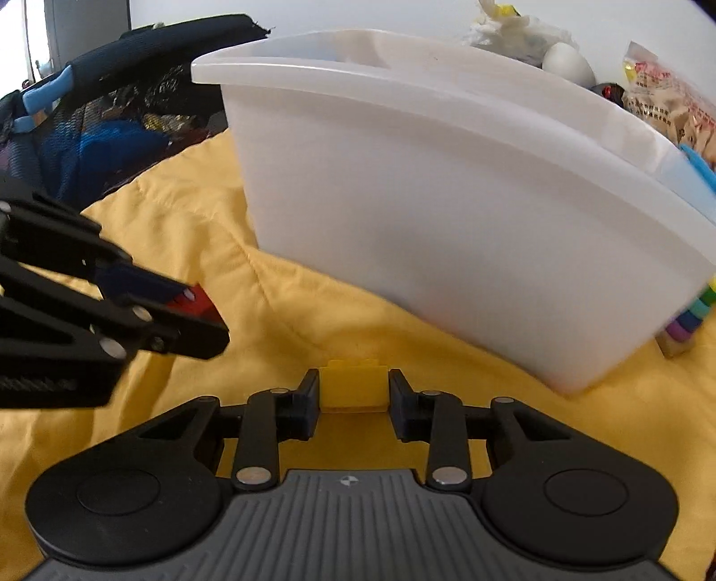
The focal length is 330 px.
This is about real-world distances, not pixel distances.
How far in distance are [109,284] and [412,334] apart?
0.470ft

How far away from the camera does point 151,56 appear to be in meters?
0.30

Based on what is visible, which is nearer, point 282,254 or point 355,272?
point 355,272

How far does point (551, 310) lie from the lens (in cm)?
12.8

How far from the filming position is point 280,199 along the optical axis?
0.17 meters

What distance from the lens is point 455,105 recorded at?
0.254ft

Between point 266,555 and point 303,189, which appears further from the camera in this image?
point 303,189

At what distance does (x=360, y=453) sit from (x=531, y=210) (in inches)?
4.75

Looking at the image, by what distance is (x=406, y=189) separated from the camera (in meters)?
0.12

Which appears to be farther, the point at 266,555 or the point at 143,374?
the point at 143,374

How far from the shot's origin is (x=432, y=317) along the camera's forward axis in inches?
6.89

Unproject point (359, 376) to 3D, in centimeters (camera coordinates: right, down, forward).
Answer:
(0.1, 2.8, 12.3)

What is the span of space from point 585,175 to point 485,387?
0.384 ft

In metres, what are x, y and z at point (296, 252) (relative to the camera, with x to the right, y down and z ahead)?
(-0.035, -0.029, 0.196)

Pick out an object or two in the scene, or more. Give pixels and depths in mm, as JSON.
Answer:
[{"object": "yellow brick", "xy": [353, 390], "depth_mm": 121}]

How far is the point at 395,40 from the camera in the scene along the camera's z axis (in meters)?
0.20

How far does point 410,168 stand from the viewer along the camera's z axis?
0.12 meters
